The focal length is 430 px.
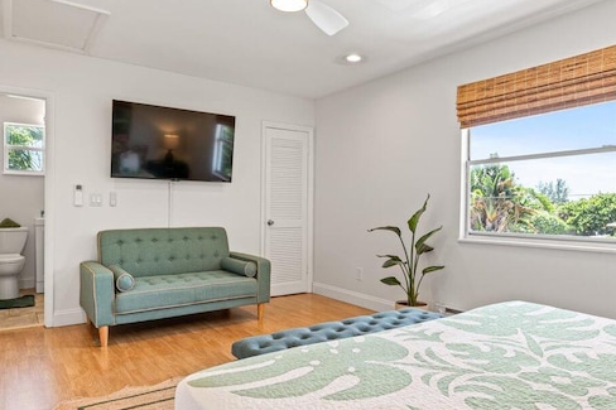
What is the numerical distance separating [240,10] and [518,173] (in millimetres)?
2503

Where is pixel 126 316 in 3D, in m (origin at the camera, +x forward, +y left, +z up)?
(3.34, 1.43, -0.87)

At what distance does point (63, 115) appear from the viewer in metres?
3.82

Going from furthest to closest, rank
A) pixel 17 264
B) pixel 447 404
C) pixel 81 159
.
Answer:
pixel 17 264
pixel 81 159
pixel 447 404

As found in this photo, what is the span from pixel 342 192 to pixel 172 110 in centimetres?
210

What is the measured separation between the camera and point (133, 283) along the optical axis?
340 cm

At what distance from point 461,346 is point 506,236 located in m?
2.25

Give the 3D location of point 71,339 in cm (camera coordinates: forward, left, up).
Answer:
(343, 193, -110)

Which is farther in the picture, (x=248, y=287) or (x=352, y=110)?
(x=352, y=110)

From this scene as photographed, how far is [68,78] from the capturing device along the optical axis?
385cm

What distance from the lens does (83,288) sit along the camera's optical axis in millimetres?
3612

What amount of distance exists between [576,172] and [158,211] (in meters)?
3.68

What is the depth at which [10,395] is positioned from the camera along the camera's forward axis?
2412 mm

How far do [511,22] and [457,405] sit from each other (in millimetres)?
3034

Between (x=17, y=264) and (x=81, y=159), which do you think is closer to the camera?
(x=81, y=159)

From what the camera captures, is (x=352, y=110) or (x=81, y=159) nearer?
(x=81, y=159)

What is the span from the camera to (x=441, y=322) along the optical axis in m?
1.92

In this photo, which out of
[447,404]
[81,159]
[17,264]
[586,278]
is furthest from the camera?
[17,264]

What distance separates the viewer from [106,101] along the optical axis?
4.05m

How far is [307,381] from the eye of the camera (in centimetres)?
123

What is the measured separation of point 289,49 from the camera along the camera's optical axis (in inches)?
149

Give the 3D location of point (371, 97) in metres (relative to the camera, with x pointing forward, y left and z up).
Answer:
(4.71, -0.69, 1.17)

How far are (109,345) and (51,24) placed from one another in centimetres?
251
